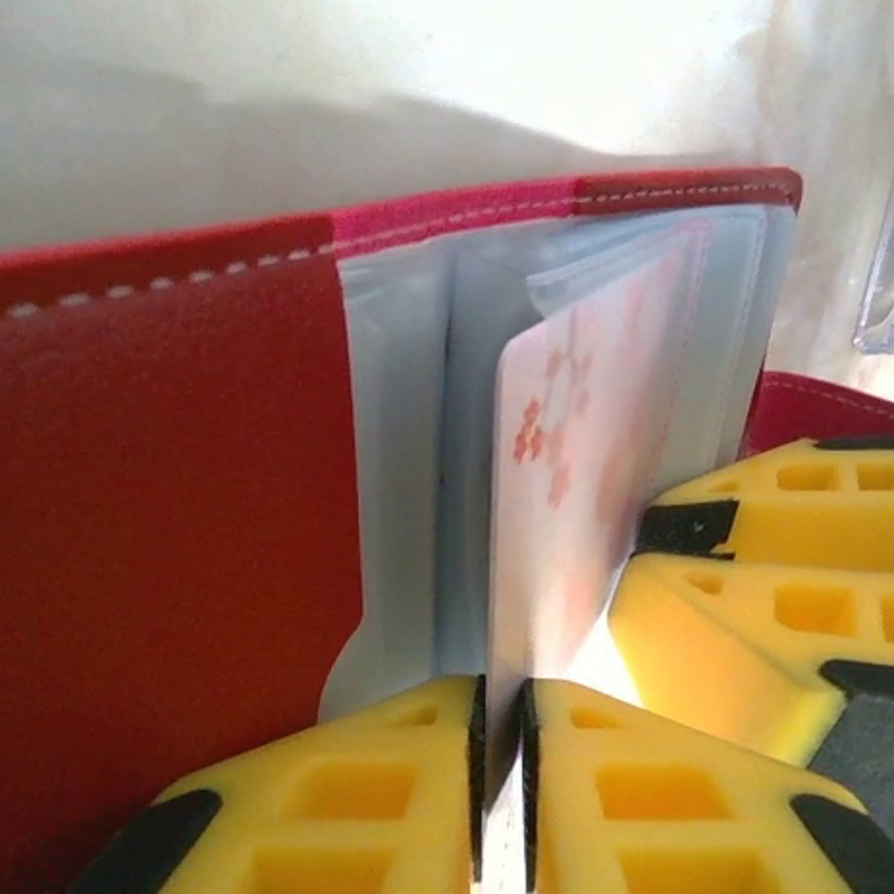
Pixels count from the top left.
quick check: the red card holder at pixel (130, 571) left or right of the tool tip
left
